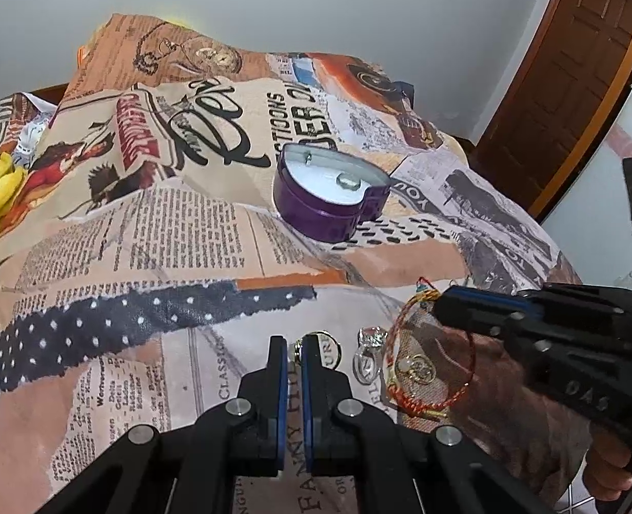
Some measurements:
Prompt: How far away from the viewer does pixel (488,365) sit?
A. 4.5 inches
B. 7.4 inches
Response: B

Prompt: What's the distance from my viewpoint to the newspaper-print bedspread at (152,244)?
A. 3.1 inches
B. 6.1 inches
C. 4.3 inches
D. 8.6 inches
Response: B

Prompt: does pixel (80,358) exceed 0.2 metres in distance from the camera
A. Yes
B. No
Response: B

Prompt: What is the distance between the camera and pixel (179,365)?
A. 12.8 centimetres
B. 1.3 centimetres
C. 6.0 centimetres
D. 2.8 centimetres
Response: A

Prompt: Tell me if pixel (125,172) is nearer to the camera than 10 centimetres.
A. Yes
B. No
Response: B

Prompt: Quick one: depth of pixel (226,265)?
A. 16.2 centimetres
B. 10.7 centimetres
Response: A

